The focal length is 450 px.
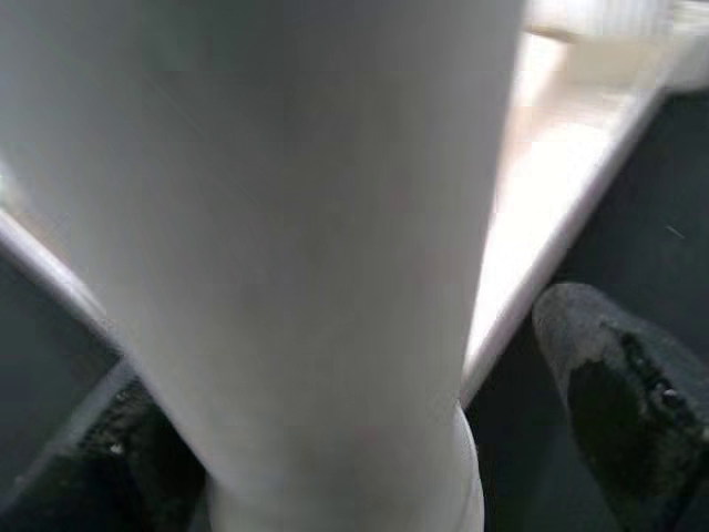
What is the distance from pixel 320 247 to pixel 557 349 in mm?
60

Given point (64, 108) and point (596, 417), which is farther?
point (596, 417)

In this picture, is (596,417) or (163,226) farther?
(596,417)

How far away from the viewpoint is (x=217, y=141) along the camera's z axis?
4.5 cm

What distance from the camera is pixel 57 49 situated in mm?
37

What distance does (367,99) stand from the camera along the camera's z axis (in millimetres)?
45

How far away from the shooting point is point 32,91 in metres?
0.040

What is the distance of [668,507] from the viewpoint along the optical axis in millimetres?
61

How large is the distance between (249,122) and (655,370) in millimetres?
64

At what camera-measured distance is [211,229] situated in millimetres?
47

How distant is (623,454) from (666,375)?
0.014 metres

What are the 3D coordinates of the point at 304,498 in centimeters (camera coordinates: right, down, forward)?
(-0.7, 3.2, 6.0)

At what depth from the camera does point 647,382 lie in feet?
0.209

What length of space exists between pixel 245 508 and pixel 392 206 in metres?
0.050

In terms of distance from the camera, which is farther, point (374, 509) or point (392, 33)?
point (374, 509)

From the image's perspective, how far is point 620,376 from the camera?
2.69 inches

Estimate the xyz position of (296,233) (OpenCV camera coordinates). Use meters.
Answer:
(-0.006, -0.003, 0.048)

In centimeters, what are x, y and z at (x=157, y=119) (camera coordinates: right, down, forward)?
(-1.9, -1.4, 4.3)

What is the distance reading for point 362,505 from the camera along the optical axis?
0.062 m

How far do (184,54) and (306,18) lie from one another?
1.1cm

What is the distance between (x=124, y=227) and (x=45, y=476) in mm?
35
